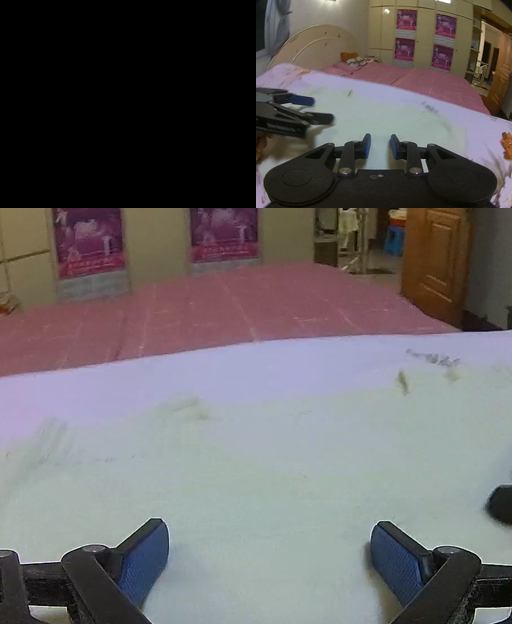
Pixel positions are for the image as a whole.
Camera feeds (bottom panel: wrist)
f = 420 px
### How far back from the lens is the pale yellow-green cloth at (271,467)?
(A) 35.9cm
(B) 3.9cm
(C) 8.2cm
(D) 17.2cm
D

### How far does the camera sit from the surface at (128,469)?
(A) 8.2cm
(B) 11.8cm
(C) 16.9cm
C

### Find the distance between the wooden door at (440,209) and the pale yellow-green cloth at (271,467).
(A) 616.8cm
(B) 329.4cm
B

### Distance of the pink bed at (243,310) from the lens?
(A) 129.8cm
(B) 213.5cm
A

### I wonder if the surface at (385,226) is further away from the camera than the wooden door at (440,209).
(A) Yes
(B) No
A

### How far does the surface at (428,469) lie from the point of view of this shot?
(A) 33.6cm
(B) 18.9cm
B

### Of the two, the surface at (250,530) and the surface at (457,289), which one is farther back?
(A) the surface at (457,289)
(B) the surface at (250,530)
A

### What is the true 3D distance from the surface at (128,469) to the pink bed at (243,310)?
(A) 118.3cm
(B) 44.8cm
(C) 72.8cm
A

